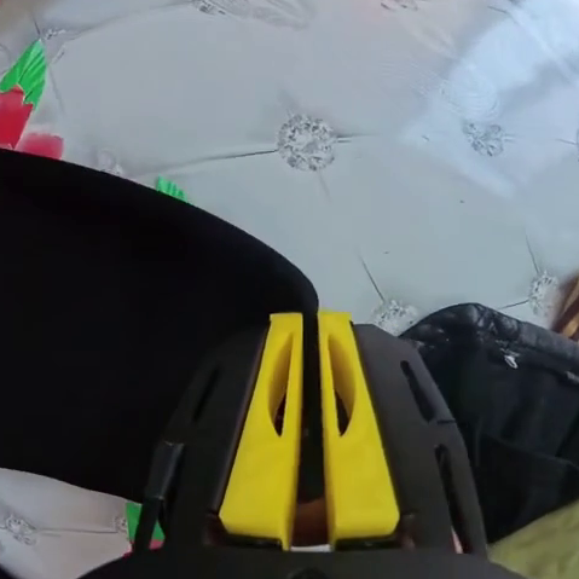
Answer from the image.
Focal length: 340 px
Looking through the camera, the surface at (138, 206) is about 149 mm away.
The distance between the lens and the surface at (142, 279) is 166 mm.
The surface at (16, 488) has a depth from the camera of 163 mm.
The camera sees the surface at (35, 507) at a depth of 165 mm.
